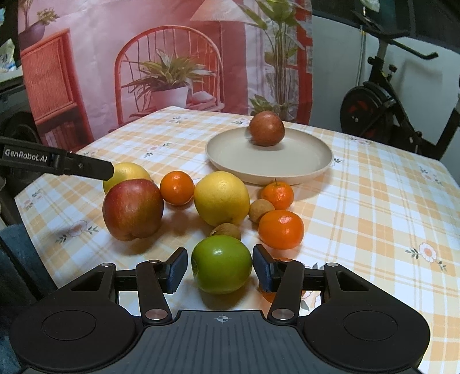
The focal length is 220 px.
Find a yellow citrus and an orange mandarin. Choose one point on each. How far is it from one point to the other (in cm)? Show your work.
Yellow citrus: at (221, 198), depth ~ 19.6 cm
Orange mandarin: at (281, 229), depth ~ 18.2 cm
Difference across the image ~ 5.8 cm
Depth difference = 19.6 - 18.2 = 1.4 cm
Total distance = sqrt(difference across the image**2 + depth difference**2) = sqrt(5.8**2 + 1.4**2) = 6.0 cm
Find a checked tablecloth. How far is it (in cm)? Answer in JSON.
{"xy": [374, 216], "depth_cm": 21.3}
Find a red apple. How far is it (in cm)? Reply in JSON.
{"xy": [133, 209], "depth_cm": 18.8}
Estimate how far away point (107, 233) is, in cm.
22.9
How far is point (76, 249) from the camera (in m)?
0.210
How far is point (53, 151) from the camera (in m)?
0.117
